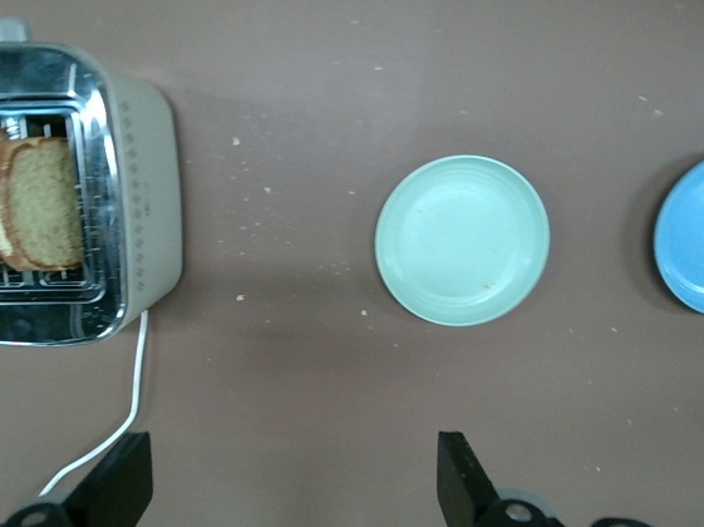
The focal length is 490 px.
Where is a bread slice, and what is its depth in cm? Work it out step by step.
Position in the image: (28, 173)
Edge pixels: (25, 140), (38, 268)
Size in the image = √((38 − 25)² + (268 − 140)²) = 129 px
True size ≈ 9.8 cm
Depth = focal length × true size / size in the image = 490 × 9.8 / 129 = 37.2 cm
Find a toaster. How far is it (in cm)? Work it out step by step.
Position in the image: (16, 83)
Edge pixels: (39, 42), (69, 343)
Size in the image = √((69 − 39)² + (343 − 42)²) = 302 px
True size ≈ 24.3 cm
Depth = focal length × true size / size in the image = 490 × 24.3 / 302 = 39.4 cm
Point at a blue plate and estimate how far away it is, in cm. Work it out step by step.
Position in the image: (689, 232)
Edge pixels: (688, 171), (688, 306)
Size in the image = 306 − 171 = 135 px
True size ≈ 16.2 cm
Depth = focal length × true size / size in the image = 490 × 16.2 / 135 = 58.8 cm
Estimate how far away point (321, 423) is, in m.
0.623
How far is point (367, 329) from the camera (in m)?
0.600
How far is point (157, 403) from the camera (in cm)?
61.8
